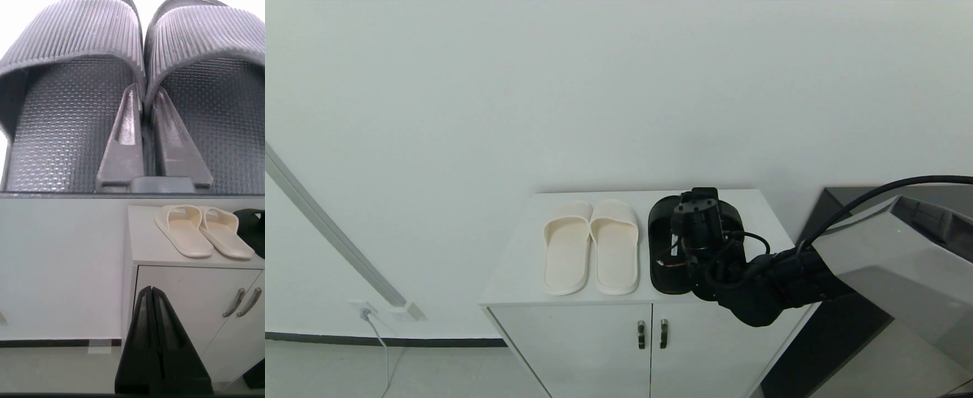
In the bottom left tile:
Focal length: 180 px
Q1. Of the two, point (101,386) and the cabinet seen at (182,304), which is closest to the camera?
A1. the cabinet seen at (182,304)

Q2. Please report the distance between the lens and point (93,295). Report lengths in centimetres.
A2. approximately 58.4 centimetres

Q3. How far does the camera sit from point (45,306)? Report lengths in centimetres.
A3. approximately 60.7 centimetres

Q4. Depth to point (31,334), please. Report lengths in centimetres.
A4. approximately 70.8 centimetres

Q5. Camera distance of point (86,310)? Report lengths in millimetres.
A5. approximately 634 millimetres

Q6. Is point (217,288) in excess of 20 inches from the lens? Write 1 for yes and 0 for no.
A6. 0

